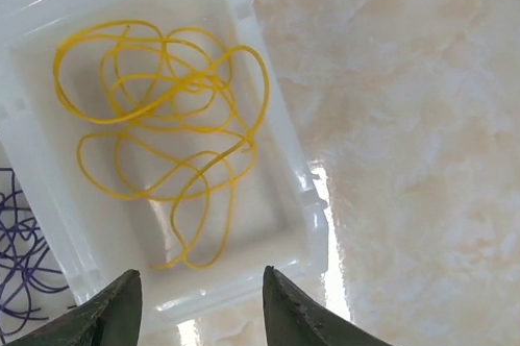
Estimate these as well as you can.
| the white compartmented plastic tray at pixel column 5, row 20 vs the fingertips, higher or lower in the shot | higher |
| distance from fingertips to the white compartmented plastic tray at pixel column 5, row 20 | 14.7 centimetres |
